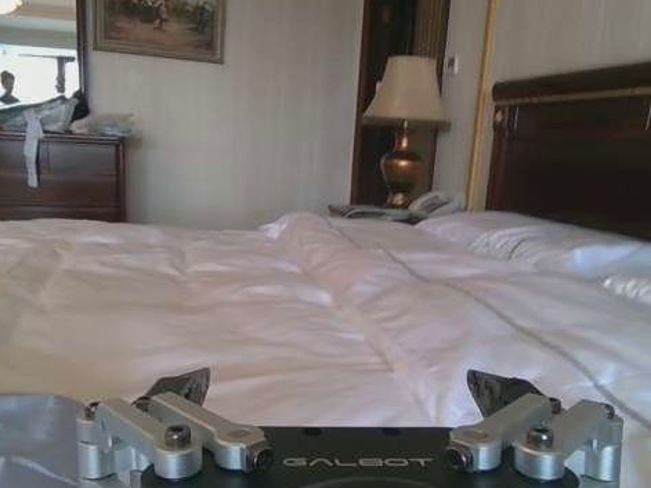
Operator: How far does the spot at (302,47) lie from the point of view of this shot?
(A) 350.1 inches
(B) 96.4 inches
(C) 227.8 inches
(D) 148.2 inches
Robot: D
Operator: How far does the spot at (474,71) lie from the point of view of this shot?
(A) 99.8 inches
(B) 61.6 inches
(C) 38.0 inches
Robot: A
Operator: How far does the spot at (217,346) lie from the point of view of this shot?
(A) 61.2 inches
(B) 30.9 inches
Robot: B
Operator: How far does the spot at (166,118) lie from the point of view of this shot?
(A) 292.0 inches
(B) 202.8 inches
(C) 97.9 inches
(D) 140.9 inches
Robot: D
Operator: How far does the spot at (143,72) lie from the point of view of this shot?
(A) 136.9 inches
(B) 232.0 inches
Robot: A
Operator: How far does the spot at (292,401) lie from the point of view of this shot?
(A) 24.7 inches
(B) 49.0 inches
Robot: A
